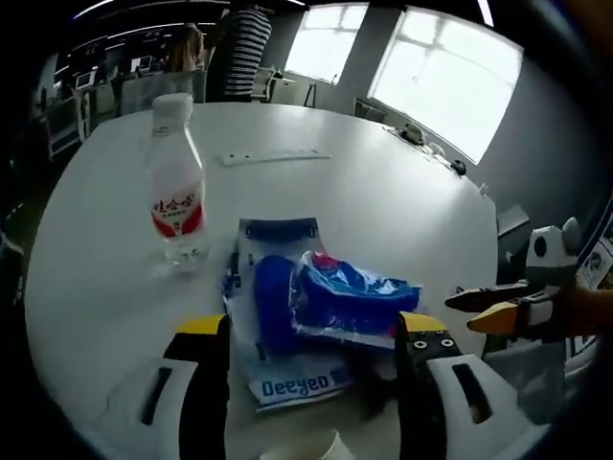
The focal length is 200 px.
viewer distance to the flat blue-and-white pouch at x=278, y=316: 17.6 cm
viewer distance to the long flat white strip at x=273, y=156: 43.4 cm
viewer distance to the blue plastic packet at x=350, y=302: 17.6 cm
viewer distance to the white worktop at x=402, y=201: 47.0 cm
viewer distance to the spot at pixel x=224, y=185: 31.4 cm
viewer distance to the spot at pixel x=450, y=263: 35.2 cm
